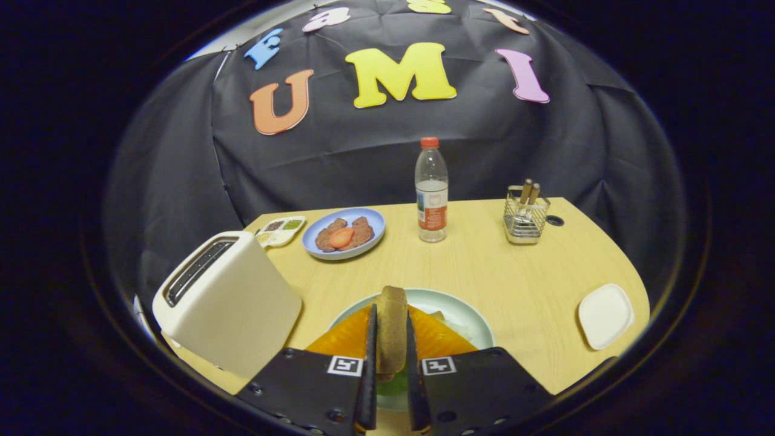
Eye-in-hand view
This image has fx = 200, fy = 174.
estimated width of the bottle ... 2.4 inches
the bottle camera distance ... 13.6 inches
